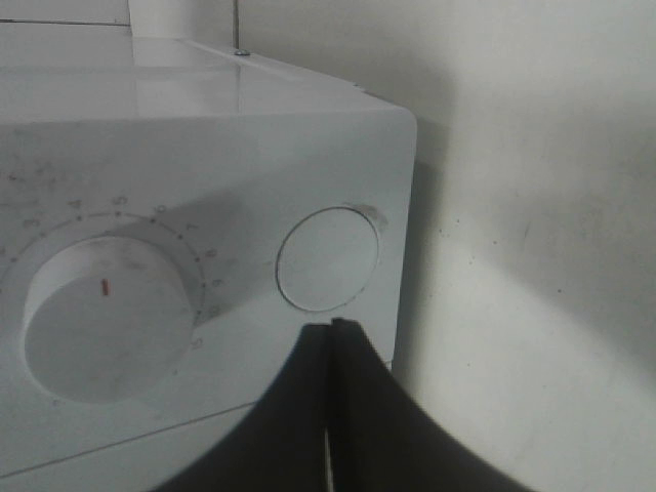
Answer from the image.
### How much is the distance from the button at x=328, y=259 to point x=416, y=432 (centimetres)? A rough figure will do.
~9 cm

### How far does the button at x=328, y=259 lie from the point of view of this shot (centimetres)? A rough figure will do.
~16 cm

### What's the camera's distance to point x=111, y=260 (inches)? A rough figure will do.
~5 in

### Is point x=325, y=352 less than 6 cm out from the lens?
nope

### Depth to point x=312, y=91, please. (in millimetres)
~178 mm

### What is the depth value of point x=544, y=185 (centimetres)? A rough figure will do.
~14 cm

